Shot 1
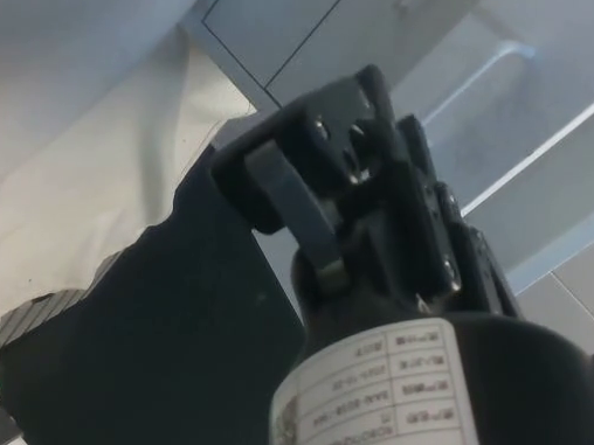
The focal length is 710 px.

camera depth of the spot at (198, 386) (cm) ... 121.1
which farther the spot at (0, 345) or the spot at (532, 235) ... spot at (0, 345)
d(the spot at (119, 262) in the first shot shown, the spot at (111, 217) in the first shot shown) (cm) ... 31.0
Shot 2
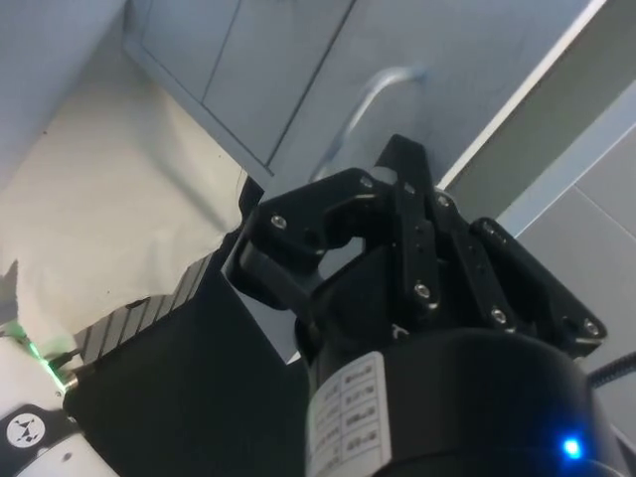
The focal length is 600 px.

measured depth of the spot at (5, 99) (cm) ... 45.3
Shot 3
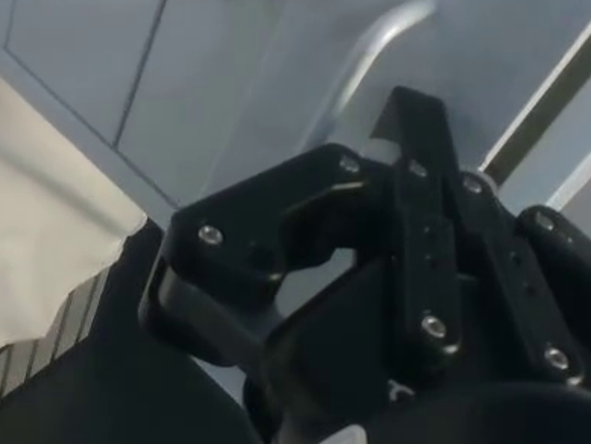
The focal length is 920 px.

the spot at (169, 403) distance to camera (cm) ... 115.4
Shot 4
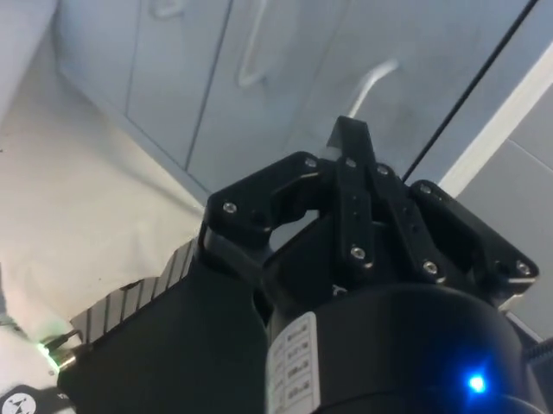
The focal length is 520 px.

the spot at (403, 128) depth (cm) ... 29.1
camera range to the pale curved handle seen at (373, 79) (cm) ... 28.9
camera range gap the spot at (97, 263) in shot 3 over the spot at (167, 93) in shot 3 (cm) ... 62.8
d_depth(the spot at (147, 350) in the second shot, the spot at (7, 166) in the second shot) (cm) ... 64.9
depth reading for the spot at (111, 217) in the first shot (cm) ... 92.2
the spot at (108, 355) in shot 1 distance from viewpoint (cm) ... 119.8
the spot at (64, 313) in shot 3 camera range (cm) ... 108.1
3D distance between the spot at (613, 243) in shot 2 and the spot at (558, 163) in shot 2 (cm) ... 103.8
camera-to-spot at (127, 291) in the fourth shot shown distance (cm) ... 101.3
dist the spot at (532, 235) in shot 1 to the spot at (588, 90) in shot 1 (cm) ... 20.9
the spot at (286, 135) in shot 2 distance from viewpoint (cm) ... 45.7
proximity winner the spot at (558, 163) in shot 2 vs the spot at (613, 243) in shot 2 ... spot at (558, 163) in shot 2
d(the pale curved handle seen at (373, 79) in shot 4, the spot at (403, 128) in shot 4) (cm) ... 3.1
